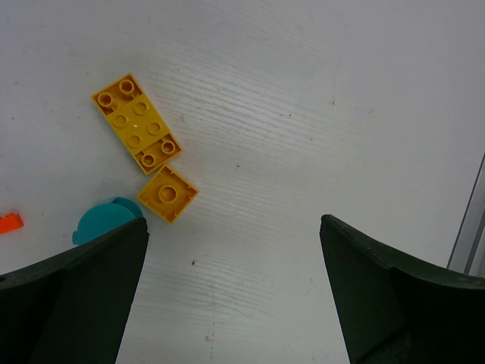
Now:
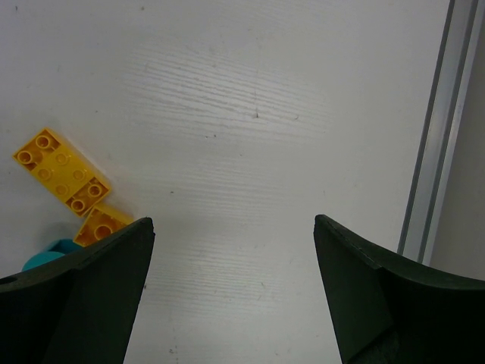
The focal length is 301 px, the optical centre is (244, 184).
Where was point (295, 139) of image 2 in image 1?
[366, 134]
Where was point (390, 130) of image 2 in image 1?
[456, 141]
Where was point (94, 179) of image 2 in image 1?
[169, 136]
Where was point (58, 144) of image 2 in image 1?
[140, 93]
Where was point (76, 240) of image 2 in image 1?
[139, 196]
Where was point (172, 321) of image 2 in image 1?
[213, 305]
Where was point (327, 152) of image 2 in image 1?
[394, 152]
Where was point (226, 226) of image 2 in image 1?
[285, 211]
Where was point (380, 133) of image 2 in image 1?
[446, 141]
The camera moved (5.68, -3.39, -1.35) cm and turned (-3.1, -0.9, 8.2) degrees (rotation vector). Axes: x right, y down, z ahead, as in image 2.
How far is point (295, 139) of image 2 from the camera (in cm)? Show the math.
Match in image 1: (366, 134)
Lens distortion: small
With the camera's turn undone = (366, 134) rotated by (3.1, 0.9, -8.2) degrees = (363, 99)
Shift in x = 363 - 295 = 68 px
Pixels from centre = 363 - 244 = 119 px
Depth = (focal length * move right - pixels from centre * move ahead) / shift = (301 * 5.68 - 119 * (-1.35)) / 68 = (1709.68 - (-160.65)) / 68 = 1870.33 / 68 = 27.5 cm
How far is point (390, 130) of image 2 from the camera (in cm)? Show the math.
Match in image 1: (456, 141)
Lens distortion: small
With the camera's turn undone = (456, 141) rotated by (3.1, 0.9, -8.2) degrees = (456, 93)
Shift in x = 456 - 390 = 66 px
Pixels from centre = 456 - 244 = 212 px
Depth = (focal length * move right - pixels from centre * move ahead) / shift = (301 * 5.68 - 212 * (-1.35)) / 66 = (1709.68 - (-286.2)) / 66 = 1995.88 / 66 = 30.2 cm
